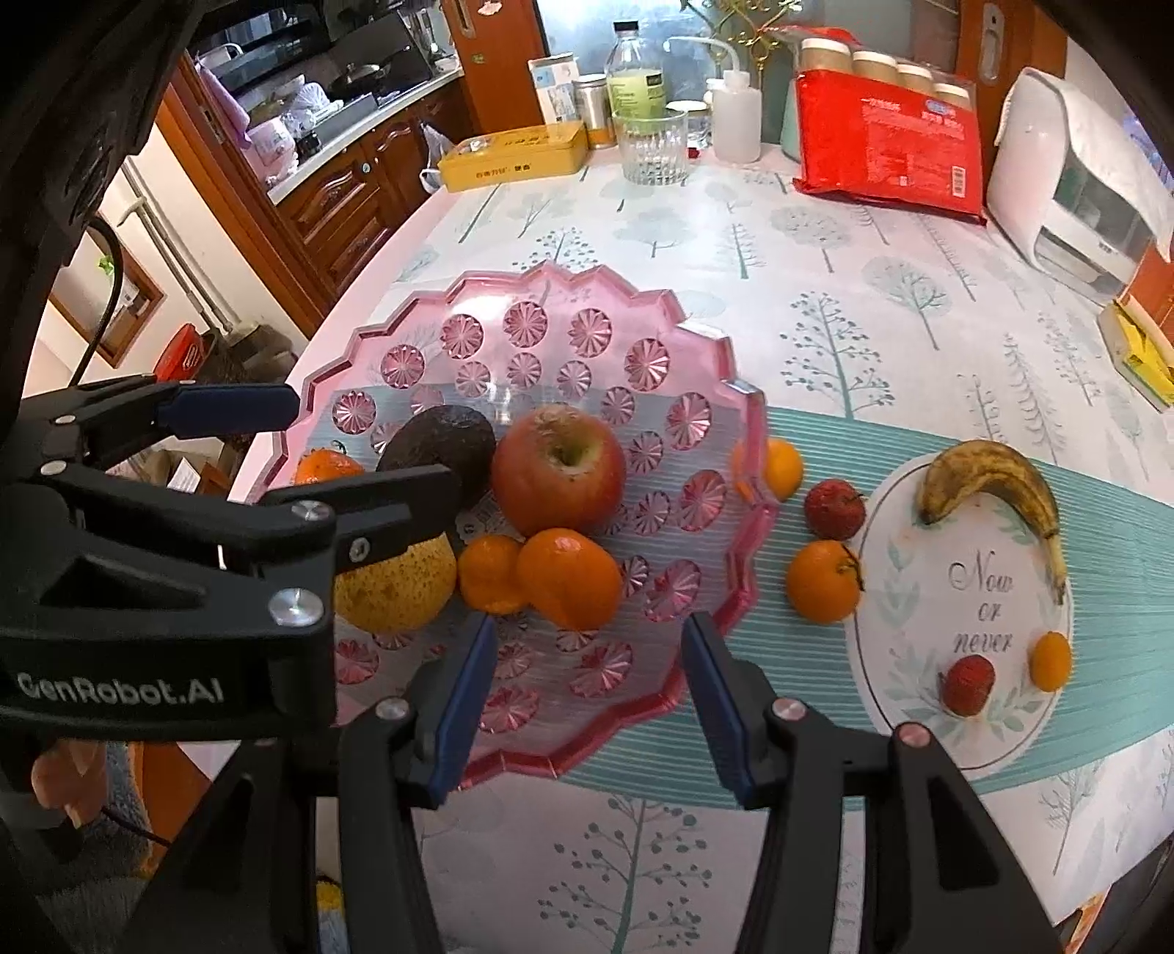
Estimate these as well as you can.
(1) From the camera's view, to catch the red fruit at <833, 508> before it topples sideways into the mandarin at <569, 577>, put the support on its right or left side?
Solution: Left
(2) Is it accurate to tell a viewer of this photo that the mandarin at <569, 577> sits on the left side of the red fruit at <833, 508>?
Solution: Yes
